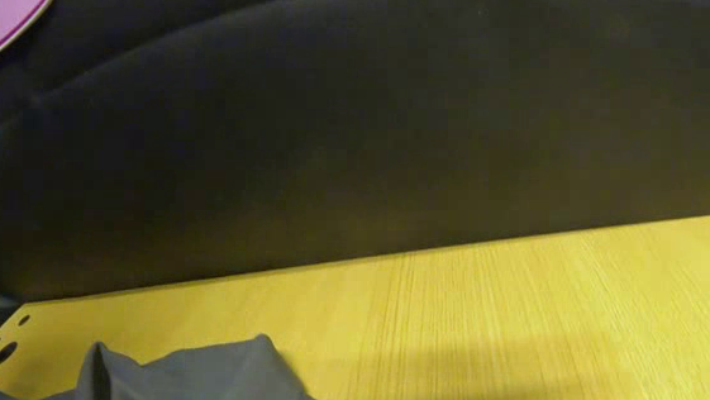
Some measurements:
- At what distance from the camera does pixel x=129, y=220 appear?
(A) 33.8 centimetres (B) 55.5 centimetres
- (A) 33.8 centimetres
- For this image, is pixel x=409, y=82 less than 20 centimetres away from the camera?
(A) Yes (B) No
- (B) No
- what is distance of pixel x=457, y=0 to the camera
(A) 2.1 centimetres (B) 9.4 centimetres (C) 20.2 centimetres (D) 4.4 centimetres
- (C) 20.2 centimetres
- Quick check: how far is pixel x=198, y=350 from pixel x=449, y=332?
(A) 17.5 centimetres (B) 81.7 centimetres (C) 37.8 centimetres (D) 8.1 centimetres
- (A) 17.5 centimetres
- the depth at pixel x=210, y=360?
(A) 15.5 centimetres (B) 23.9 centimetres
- (B) 23.9 centimetres
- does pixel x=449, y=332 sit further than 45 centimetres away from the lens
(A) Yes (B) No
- (B) No
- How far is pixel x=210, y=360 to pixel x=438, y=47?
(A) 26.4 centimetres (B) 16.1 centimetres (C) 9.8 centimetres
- (A) 26.4 centimetres
